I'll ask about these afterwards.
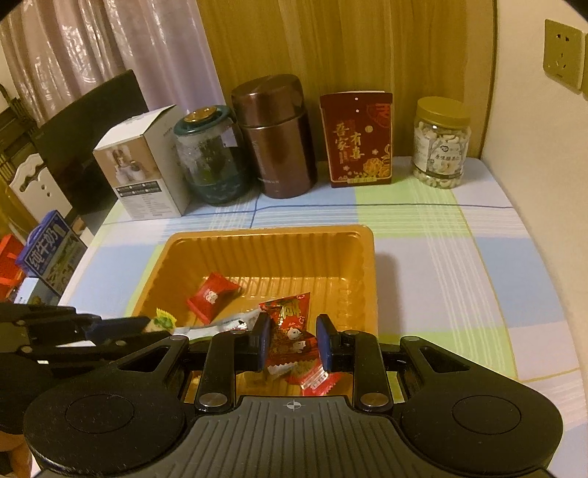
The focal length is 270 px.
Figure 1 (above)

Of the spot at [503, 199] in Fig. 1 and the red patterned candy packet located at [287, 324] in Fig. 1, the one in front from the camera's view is the red patterned candy packet located at [287, 324] in Fig. 1.
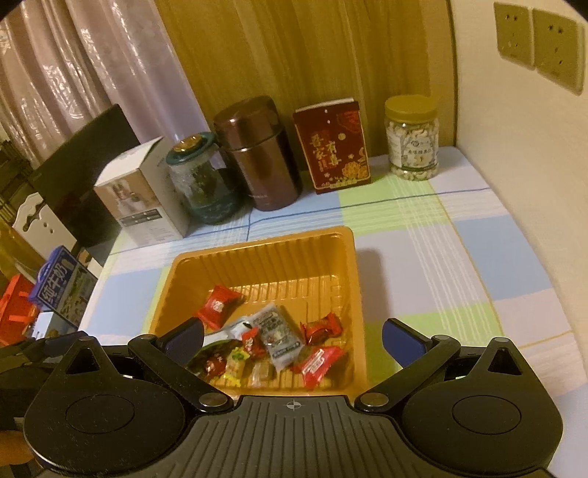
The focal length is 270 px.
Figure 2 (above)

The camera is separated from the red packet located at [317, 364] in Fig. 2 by 0.258 metres.
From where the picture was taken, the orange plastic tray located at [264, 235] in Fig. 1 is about 0.326 metres away.
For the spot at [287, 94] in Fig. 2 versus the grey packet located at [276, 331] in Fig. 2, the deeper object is the spot at [287, 94] in Fig. 2.
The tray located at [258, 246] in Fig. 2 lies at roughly 0.367 metres from the camera.
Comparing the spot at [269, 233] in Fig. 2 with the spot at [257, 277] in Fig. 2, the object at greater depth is the spot at [269, 233] in Fig. 2.
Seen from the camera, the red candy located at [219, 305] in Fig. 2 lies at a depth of 0.370 metres.
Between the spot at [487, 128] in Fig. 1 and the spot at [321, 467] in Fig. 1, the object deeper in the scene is the spot at [487, 128] in Fig. 1.
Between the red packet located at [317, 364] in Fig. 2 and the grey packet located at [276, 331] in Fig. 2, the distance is 0.080 metres.
